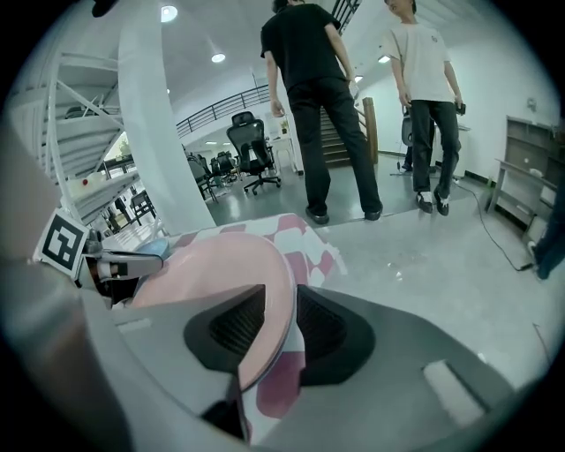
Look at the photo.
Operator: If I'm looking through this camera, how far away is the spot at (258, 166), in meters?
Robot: I'd say 1.811 m.
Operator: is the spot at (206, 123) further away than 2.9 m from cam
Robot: yes
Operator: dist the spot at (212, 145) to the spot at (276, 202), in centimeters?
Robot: Somewhere around 657.5 cm.
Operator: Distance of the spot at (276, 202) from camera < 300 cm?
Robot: yes
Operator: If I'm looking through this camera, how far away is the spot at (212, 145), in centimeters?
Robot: Roughly 580.3 cm.
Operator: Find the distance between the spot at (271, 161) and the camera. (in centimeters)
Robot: It's 192.0 cm away.
